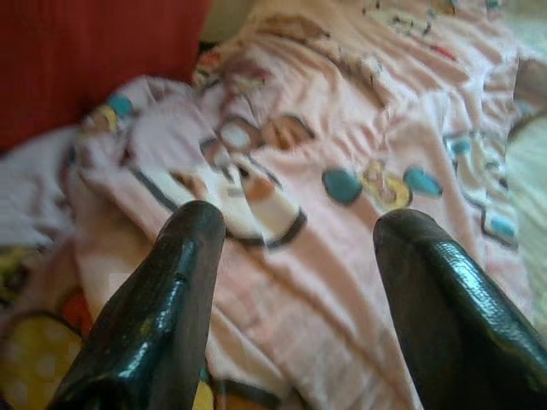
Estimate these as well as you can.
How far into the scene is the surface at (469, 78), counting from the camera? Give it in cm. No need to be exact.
66
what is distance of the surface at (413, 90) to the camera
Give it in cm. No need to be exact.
61
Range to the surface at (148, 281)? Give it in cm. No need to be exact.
6
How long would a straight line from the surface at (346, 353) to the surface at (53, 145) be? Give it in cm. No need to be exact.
33
